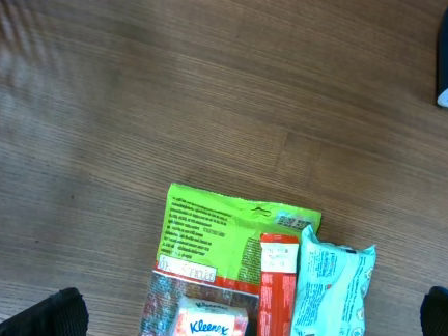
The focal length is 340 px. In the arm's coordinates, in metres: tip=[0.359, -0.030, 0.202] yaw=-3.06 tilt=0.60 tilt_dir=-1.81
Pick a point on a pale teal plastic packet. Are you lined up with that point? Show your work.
Pale teal plastic packet: at (328, 331)
Spot straight below the gripper: (205, 251)
Offset right in the image ≈ 0.107 m
Offset up in the image ≈ -0.070 m
Image right, in the arm's axes = (cos(yaw), sin(yaw)) = (cos(-3.06), sin(-3.06)) = (-0.997, -0.082)
Image up, in the arm's axes = (-sin(yaw), cos(yaw)) = (0.082, -0.997)
Move = offset right * image right + offset up * image up = 0.107 * (-0.997, -0.082) + (-0.070) * (0.082, -0.997) = (-0.112, 0.061) m
New position = tip + move = (0.359, -0.030) + (-0.112, 0.061) = (0.247, 0.031) m
Distance to move = sqrt((-0.112)^2 + 0.061^2) = 0.128 m
Lined up (within 0.02 m)? 0.128 >= 0.02, so no
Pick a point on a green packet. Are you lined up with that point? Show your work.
Green packet: at (215, 223)
Spot straight below the gripper: (205, 251)
Offset right in the image ≈ 0.007 m
Offset up in the image ≈ 0.024 m
Image right, in the arm's axes = (cos(yaw), sin(yaw)) = (cos(-3.06), sin(-3.06)) = (-0.997, -0.082)
Image up, in the arm's axes = (-sin(yaw), cos(yaw)) = (0.082, -0.997)
Move = offset right * image right + offset up * image up = 0.007 * (-0.997, -0.082) + 0.024 * (0.082, -0.997) = (-0.005, -0.025) m
New position = tip + move = (0.359, -0.030) + (-0.005, -0.025) = (0.354, -0.055) m
Distance to move = sqrt((-0.005)^2 + (-0.025)^2) = 0.025 m
Lined up (within 0.02 m)? 0.025 >= 0.02, so no
